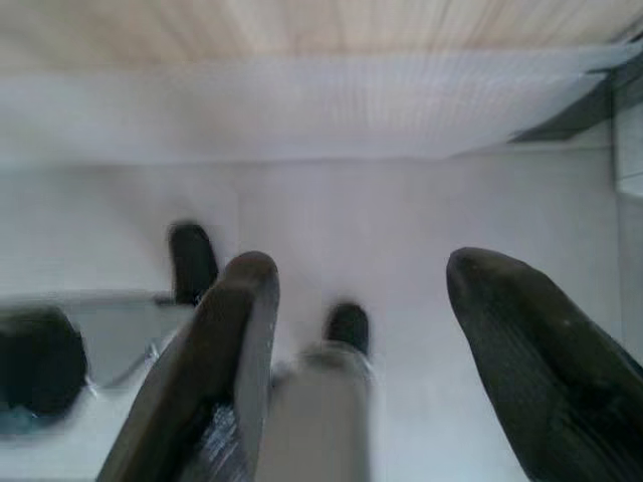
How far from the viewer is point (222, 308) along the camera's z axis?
70 millimetres

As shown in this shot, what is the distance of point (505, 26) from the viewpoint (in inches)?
11.07

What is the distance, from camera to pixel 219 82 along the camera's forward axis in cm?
37.6

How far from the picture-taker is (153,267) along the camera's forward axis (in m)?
0.653

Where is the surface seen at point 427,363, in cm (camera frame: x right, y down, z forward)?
(16.1, 19.1, 60.6)

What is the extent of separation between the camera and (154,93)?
1.325 feet

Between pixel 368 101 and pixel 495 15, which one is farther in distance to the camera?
pixel 368 101

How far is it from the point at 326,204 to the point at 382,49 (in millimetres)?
324

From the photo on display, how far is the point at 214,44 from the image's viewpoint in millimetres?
314

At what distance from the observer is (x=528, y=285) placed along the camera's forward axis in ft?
0.242

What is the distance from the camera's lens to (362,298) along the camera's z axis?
617mm

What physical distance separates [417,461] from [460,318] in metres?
0.611

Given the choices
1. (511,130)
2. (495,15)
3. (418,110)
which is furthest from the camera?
(511,130)

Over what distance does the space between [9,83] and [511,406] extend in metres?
0.502

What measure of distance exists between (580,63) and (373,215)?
0.334 metres

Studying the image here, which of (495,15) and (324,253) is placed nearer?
(495,15)

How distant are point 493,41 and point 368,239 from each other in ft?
1.162

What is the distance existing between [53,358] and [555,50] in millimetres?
455

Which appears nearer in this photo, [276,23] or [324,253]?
[276,23]

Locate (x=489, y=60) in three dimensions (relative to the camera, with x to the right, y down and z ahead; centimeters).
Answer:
(13.7, -14.3, 32.5)

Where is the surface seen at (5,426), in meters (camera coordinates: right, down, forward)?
(-0.216, 0.130, 0.275)

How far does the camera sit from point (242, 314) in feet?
0.223

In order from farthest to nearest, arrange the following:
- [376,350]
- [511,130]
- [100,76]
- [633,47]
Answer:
[376,350], [511,130], [100,76], [633,47]
